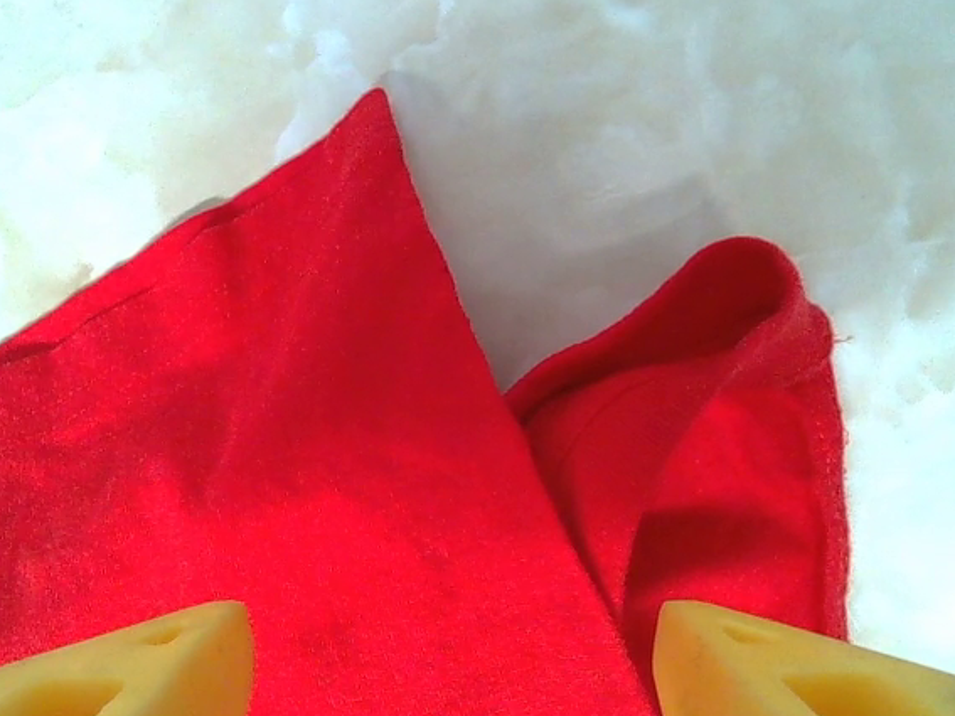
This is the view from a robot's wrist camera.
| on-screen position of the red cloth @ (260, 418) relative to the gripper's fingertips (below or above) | above |
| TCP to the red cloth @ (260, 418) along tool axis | 0.04 m |
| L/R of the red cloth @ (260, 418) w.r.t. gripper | left |
